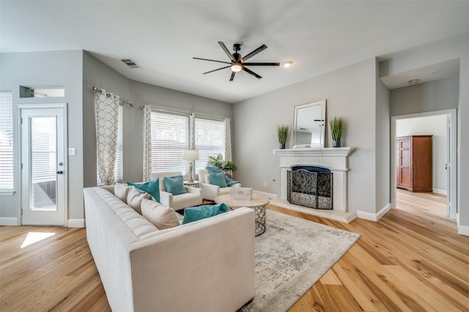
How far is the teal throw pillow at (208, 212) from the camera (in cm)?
142.6
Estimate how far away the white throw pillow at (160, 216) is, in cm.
136.2
